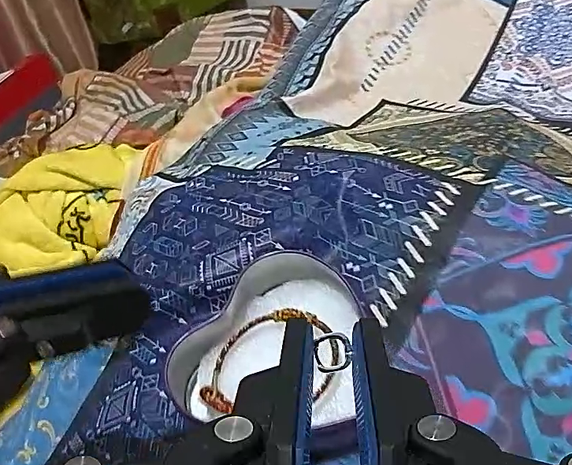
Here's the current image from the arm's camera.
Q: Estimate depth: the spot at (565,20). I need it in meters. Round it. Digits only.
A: 0.49
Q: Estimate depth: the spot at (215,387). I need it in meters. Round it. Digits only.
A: 0.22
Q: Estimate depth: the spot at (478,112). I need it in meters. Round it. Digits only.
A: 0.42
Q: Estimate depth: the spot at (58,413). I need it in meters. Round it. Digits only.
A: 0.26
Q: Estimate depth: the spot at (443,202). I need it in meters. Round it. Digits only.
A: 0.27
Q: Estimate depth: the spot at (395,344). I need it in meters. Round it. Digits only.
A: 0.24
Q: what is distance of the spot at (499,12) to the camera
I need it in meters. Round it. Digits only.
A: 0.52
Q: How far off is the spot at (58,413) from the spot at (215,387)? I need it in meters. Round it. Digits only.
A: 0.12
